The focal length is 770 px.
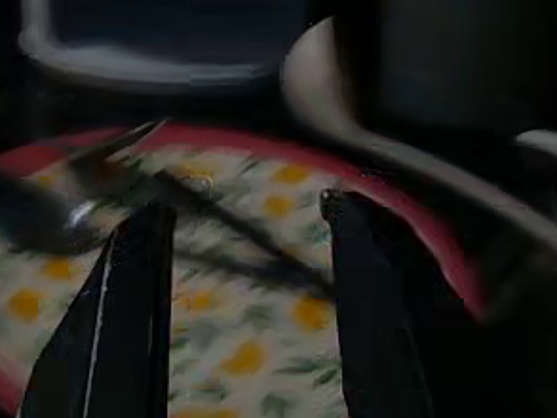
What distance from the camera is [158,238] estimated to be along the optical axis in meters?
0.093

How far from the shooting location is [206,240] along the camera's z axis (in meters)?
0.327

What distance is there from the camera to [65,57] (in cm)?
51.6

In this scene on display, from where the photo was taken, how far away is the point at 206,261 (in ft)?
1.029

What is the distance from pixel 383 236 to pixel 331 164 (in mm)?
289

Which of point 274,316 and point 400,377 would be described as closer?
point 400,377

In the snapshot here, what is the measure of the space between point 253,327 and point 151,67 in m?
0.276

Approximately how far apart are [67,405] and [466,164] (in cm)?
40.3

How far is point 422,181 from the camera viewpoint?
0.429 metres

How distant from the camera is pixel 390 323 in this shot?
8.8 cm

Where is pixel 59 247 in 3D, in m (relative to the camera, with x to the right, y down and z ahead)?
(-0.088, 0.016, 0.303)

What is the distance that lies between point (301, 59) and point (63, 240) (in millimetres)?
210

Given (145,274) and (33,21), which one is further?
(33,21)

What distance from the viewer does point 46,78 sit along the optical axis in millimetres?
511

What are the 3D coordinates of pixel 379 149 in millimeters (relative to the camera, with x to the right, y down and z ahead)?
(57, -35, 441)

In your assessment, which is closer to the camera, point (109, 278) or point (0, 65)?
point (109, 278)

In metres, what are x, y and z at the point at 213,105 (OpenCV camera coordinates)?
(-0.042, -0.068, 0.495)

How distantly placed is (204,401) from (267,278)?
7.3 centimetres

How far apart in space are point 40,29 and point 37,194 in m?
0.244

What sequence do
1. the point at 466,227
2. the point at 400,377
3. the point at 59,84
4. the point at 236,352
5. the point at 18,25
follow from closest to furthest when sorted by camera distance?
the point at 400,377
the point at 236,352
the point at 466,227
the point at 59,84
the point at 18,25

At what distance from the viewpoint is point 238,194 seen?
36.3 cm

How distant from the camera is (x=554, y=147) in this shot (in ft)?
1.566

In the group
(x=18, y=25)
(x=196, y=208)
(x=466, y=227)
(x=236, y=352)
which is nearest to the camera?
(x=236, y=352)
